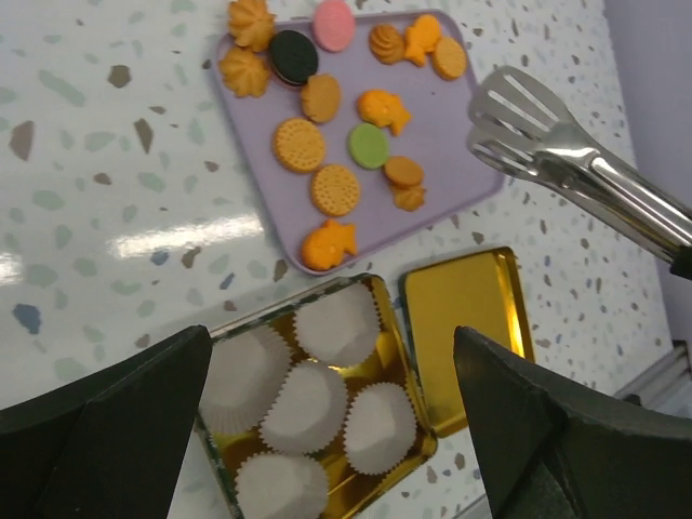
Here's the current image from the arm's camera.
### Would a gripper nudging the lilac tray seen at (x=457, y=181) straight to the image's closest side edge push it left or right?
right

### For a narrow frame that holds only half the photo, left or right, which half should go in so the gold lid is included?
right

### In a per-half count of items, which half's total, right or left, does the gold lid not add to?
left

